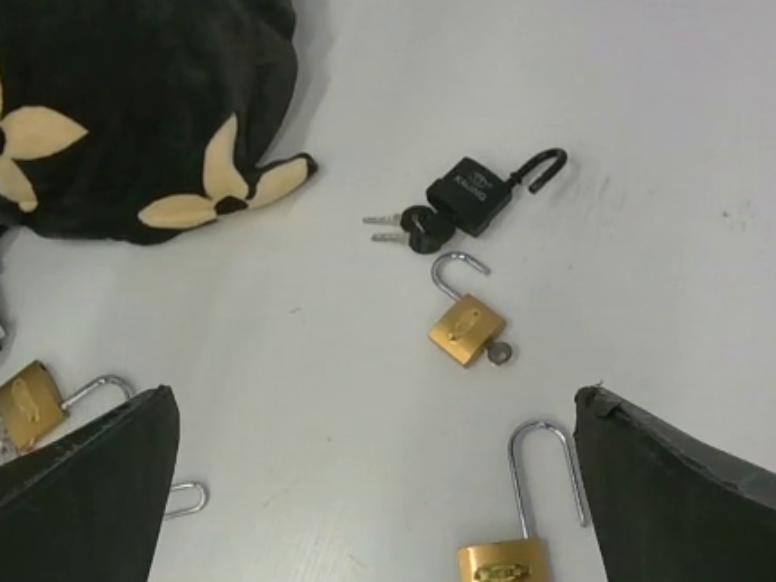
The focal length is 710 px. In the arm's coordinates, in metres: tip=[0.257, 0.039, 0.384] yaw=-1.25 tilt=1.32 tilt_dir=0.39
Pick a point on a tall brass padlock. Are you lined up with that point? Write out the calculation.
Tall brass padlock: pixel (506, 575)
Going straight down, the gripper lands at: (514, 562)
Gap right in the picture ≈ -0.006 m
Gap up in the picture ≈ -0.009 m
Picture right, in the arm's axes = (cos(yaw), sin(yaw)) = (cos(-1.25), sin(-1.25)) = (0.315, -0.949)
Picture up, in the arm's axes = (-sin(yaw), cos(yaw)) = (0.949, 0.315)
Move = gap right × picture right + gap up × picture up = -0.006 × (0.315, -0.949) + (-0.009) × (0.949, 0.315) = (-0.010, 0.003) m
New position = tip + move = (0.257, 0.039) + (-0.010, 0.003) = (0.247, 0.042) m
Length of the move = √((-0.010)² + 0.003²) = 0.010 m
Lined up (within 0.02 m)? 0.010 < 0.02, so yes
